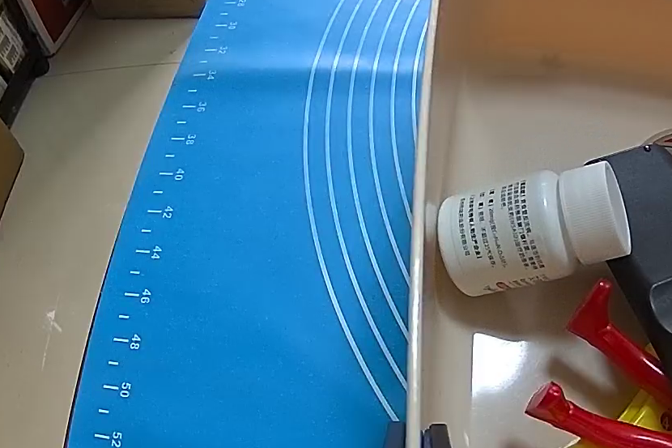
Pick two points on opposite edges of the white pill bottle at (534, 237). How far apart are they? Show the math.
Actual size ≈ 3.6 cm
Endpoints: (518, 178), (547, 280)
Size in pixels = √((547 − 518)² + (280 − 178)²) = 106 px
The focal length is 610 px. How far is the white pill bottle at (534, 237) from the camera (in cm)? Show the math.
Distance = focal length × actual size / size in pixels = 610 × 3.6 / 106 = 20.7 cm
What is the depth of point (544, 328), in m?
0.223
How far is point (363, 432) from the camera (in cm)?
20.8
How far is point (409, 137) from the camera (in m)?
0.261
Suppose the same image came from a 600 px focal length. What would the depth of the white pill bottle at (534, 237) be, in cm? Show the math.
Distance = focal length × actual size / size in pixels = 600 × 3.6 / 106 = 20.4 cm
